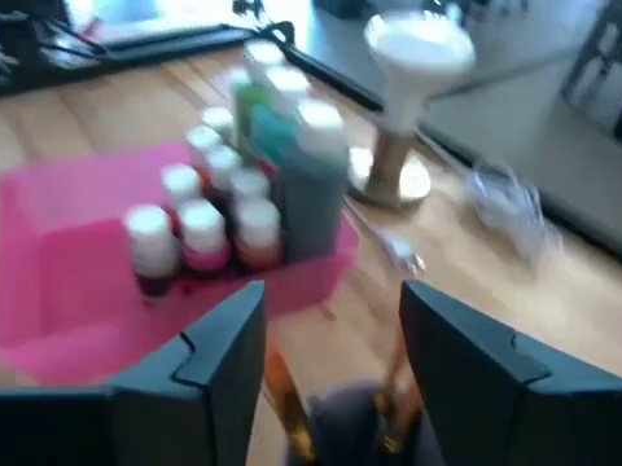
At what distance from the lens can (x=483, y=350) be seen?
2.70 inches

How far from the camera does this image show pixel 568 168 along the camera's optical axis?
7.046ft

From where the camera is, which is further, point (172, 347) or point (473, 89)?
point (473, 89)

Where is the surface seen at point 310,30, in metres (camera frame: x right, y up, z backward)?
(-0.006, 1.541, -3.185)

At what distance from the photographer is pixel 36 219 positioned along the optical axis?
14.83 inches

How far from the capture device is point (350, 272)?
0.389 metres

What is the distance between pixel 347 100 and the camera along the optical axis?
2.053 feet

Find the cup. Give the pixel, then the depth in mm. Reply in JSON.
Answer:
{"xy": [347, 425], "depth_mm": 290}

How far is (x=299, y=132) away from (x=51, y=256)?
262 mm

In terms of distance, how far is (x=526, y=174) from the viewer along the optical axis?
6.818 ft

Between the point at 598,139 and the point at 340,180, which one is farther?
the point at 598,139

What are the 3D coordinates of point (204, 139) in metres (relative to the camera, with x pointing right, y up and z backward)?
(-0.088, 0.077, -0.343)

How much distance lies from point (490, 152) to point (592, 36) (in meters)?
1.149

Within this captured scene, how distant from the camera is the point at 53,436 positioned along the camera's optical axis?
35 mm

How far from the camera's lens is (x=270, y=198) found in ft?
1.032

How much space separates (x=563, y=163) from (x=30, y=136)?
2.352 m

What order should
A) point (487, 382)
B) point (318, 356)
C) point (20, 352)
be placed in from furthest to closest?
point (318, 356)
point (20, 352)
point (487, 382)

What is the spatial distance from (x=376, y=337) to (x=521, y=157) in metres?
2.173
